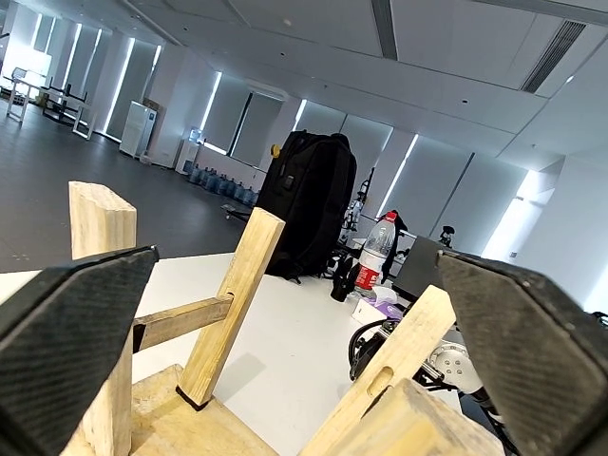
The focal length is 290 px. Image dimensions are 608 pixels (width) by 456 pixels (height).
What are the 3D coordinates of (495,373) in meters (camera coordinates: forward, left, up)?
(0.066, -0.044, -0.030)

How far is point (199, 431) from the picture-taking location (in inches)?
11.48

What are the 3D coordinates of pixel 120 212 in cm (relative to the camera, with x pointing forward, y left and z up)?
(15.2, 9.7, 1.7)

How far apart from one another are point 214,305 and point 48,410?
0.777 feet

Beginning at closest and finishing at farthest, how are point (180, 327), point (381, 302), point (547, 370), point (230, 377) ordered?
1. point (547, 370)
2. point (180, 327)
3. point (230, 377)
4. point (381, 302)

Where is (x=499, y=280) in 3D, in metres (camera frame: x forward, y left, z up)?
(0.068, -0.045, -0.009)

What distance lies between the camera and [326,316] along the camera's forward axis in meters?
0.762

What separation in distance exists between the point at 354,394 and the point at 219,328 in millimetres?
152

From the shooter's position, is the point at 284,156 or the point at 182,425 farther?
the point at 284,156

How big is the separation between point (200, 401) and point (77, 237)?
0.768ft

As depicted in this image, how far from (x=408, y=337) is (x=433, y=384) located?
0.602 feet

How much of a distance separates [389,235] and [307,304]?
0.418 metres

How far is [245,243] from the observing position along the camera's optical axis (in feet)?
0.984

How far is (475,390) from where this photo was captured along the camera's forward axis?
1.207ft

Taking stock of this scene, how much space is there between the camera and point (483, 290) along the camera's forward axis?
73mm

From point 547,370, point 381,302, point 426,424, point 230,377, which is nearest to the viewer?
point 547,370

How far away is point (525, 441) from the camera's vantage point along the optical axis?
0.056m

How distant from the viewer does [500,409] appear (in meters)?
0.064

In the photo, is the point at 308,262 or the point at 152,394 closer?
the point at 152,394

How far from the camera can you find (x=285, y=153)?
2.838 feet

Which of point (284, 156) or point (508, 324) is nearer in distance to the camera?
point (508, 324)

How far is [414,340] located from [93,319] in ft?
0.780

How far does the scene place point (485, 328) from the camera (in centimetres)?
7.1
